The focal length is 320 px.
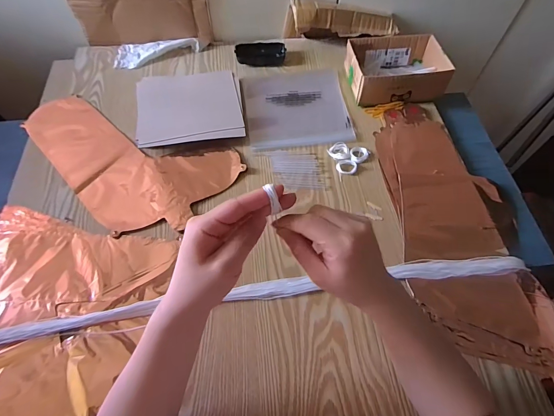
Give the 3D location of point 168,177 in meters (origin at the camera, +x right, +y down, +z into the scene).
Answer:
(-0.192, -0.055, 0.577)

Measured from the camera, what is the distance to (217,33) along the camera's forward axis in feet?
2.496

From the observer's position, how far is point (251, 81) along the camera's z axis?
0.700 meters

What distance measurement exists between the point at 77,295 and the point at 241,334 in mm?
248

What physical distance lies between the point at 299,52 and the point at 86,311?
2.181ft

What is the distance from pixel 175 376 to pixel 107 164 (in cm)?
42.2

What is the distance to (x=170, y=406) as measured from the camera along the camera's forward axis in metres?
0.337

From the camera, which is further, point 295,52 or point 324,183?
point 295,52

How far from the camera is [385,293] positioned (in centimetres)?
30.4

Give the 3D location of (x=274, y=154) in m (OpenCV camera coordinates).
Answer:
(-0.004, -0.100, 0.603)

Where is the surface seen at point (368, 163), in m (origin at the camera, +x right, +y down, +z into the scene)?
(0.170, -0.081, 0.592)

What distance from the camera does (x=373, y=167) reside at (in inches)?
23.08

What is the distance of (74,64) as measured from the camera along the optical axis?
28.42 inches

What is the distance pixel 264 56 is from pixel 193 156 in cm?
30.6

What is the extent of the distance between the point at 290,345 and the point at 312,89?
508mm

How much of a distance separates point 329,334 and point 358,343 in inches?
1.59

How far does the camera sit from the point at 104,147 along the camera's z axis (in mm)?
612

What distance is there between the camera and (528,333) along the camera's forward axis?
0.445m

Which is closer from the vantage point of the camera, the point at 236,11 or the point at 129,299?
the point at 129,299

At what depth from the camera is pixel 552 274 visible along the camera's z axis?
2.765ft

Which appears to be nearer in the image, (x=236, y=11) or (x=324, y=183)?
(x=324, y=183)

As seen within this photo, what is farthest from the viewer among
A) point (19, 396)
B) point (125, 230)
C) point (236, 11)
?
point (236, 11)

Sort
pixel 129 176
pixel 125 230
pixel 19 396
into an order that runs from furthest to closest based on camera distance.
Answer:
pixel 129 176 > pixel 125 230 > pixel 19 396
